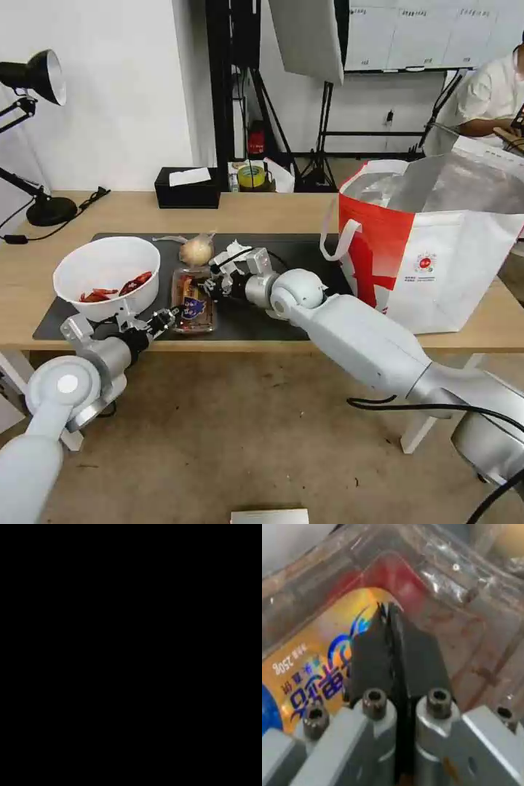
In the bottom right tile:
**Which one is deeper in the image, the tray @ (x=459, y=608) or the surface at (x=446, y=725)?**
The tray @ (x=459, y=608)

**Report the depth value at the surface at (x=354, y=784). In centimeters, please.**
About 7.6 cm

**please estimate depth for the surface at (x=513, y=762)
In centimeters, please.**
About 7.1 cm

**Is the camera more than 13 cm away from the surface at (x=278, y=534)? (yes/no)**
Yes

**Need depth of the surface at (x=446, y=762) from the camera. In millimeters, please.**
About 91 mm

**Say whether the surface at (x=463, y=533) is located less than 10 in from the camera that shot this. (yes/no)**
Yes

